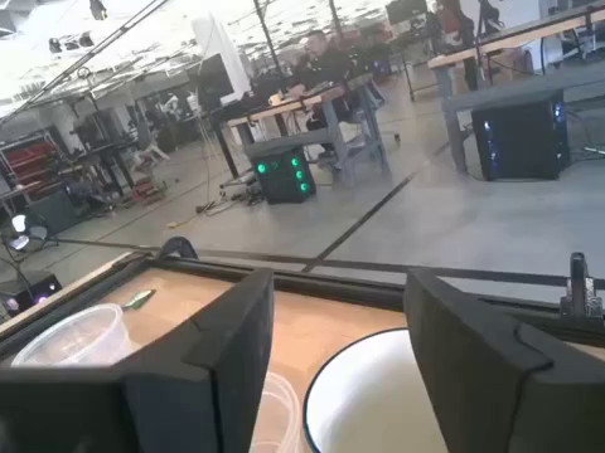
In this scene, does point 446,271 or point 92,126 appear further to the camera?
point 92,126

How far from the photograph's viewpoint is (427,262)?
2.134 m

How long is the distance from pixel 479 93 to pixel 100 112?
343.4 cm

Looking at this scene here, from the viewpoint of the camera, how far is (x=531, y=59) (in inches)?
106.99

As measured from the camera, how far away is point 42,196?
387.8cm

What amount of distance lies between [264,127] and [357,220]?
4.420 ft

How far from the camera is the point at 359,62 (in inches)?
124.02

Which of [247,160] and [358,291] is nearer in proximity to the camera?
[358,291]

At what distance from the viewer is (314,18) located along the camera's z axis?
3125 millimetres

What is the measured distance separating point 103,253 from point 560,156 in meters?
3.419

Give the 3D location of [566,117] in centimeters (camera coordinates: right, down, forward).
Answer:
(167.0, -68.9, 257.7)

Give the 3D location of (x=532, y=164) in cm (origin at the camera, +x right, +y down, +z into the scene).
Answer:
(146.5, -39.8, 260.0)

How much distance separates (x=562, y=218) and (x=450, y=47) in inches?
59.76

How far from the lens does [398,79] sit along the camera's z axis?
310.6 cm

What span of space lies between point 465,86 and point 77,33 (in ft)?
11.329

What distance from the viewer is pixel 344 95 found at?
328.9 centimetres

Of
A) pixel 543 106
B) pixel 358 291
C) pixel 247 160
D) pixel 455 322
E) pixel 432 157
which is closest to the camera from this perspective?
pixel 455 322

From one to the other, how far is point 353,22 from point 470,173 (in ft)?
4.689

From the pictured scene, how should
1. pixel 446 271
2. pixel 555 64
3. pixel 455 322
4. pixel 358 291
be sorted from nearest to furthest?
1. pixel 455 322
2. pixel 358 291
3. pixel 446 271
4. pixel 555 64

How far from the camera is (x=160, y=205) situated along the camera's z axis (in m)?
4.170

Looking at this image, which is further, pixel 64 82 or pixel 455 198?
pixel 64 82

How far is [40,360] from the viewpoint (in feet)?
1.330

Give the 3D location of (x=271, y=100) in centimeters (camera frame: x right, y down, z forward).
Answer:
(-26.8, -109.0, 350.3)
